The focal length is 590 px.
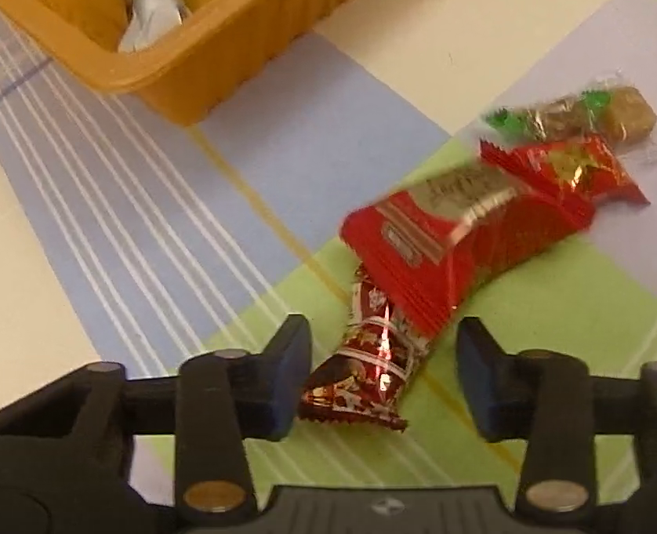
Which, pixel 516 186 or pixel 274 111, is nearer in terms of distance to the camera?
pixel 516 186

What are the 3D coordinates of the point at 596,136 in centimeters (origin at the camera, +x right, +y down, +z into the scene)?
(9.2, -4.3, 18.2)

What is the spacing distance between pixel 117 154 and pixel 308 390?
12.9 cm

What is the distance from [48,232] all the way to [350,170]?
0.118 m

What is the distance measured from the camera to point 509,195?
6.39 inches

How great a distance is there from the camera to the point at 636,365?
0.529ft

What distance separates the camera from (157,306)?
0.190 m

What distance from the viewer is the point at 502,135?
186mm

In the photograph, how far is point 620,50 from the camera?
0.220 meters

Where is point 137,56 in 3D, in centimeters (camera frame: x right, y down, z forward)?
(-5.7, -5.9, 15.6)

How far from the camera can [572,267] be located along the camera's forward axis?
0.179m

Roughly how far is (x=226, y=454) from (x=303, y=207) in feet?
0.442

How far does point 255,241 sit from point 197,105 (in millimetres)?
60

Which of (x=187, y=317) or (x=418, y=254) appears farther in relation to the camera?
(x=187, y=317)

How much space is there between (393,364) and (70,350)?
4.31 inches

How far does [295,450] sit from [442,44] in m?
0.171

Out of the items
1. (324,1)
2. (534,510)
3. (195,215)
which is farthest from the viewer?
(324,1)

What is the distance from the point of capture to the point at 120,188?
21.4 centimetres

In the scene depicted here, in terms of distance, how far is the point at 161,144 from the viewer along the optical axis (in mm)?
221

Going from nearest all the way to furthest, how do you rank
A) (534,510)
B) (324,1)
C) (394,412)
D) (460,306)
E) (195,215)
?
(534,510)
(394,412)
(460,306)
(195,215)
(324,1)

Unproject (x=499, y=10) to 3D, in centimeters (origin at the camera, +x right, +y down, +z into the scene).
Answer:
(7.6, -11.5, 23.8)

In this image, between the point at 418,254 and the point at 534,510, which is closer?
the point at 534,510

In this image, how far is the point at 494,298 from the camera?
17.8 cm
